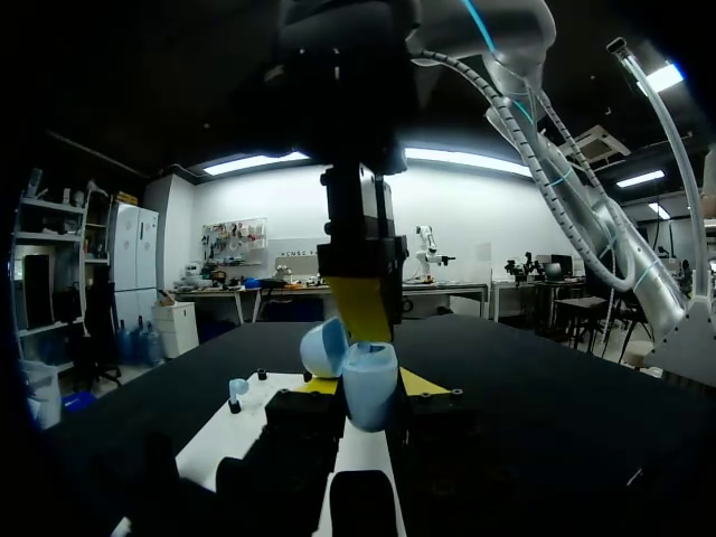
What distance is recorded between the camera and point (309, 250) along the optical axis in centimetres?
302.6

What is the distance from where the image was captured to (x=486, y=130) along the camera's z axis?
2.655 m

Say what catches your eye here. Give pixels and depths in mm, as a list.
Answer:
- light blue earbud case [369, 392]: 91 mm

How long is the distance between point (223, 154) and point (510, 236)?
4.542 m

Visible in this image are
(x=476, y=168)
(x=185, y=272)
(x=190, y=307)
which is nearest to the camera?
(x=190, y=307)

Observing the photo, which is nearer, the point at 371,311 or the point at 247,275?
the point at 371,311

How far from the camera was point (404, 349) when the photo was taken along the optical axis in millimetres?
405

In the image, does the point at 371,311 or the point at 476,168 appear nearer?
the point at 371,311

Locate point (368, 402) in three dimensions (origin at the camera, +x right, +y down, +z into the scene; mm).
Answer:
(-3, 51, 91)

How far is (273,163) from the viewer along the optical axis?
9.730ft

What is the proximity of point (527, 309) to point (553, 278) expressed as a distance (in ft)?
3.558

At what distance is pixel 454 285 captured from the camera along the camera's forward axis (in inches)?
86.86

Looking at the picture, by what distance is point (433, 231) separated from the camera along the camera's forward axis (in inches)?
123.58

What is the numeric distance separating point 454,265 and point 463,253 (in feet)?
0.786

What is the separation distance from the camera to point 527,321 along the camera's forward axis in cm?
315.7

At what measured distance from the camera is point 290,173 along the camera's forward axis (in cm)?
305.2

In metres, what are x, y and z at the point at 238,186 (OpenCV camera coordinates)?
(-2.092, -1.472, 2.990)

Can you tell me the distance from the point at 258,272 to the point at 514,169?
13.492 feet
